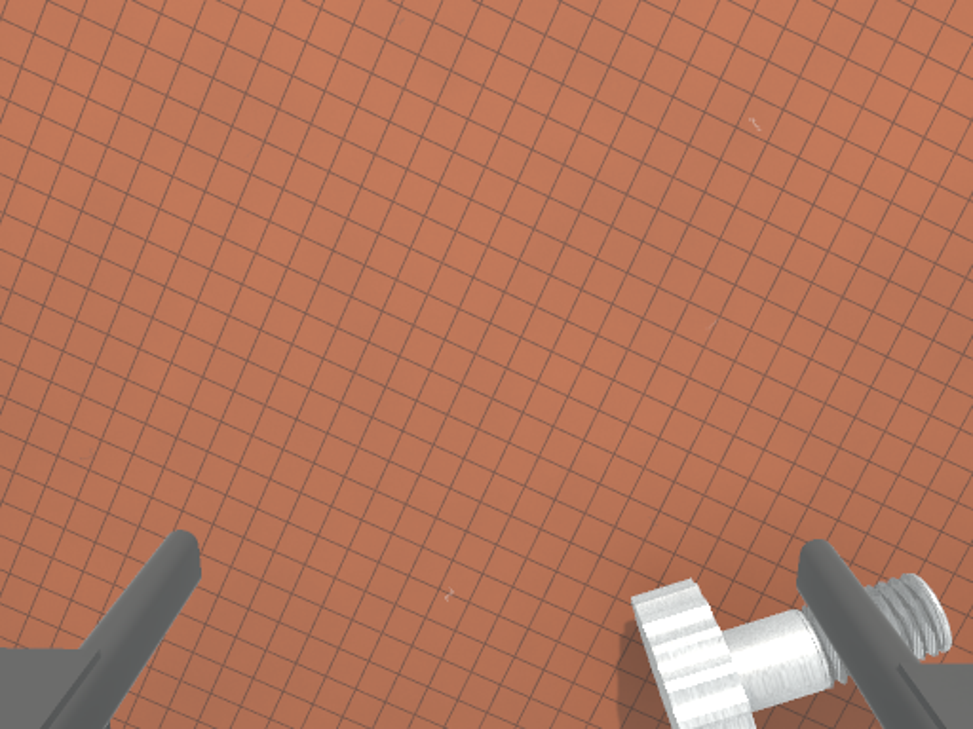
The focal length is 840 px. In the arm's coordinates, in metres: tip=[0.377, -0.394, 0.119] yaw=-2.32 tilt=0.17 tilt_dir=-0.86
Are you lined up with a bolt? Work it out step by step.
Bolt: pixel (763, 652)
Spot straight below the gripper: (493, 466)
Offset right in the image ≈ 0.064 m
Offset up in the image ≈ -0.036 m
Image right, in the arm's axes = (cos(yaw), sin(yaw)) = (cos(-2.32), sin(-2.32)) = (-0.681, -0.732)
Image up, in the arm's axes = (-sin(yaw), cos(yaw)) = (0.732, -0.681)
Move = offset right · image right + offset up · image up = 0.064 · (-0.681, -0.732) + (-0.036) · (0.732, -0.681) = (-0.070, -0.022) m
Target = tip + move = (0.377, -0.394) + (-0.070, -0.022) = (0.307, -0.416) m
Length of the move = √((-0.070)² + (-0.022)²) = 0.073 m
Lined up (within 0.02 m)? 0.073 ≥ 0.02, so no
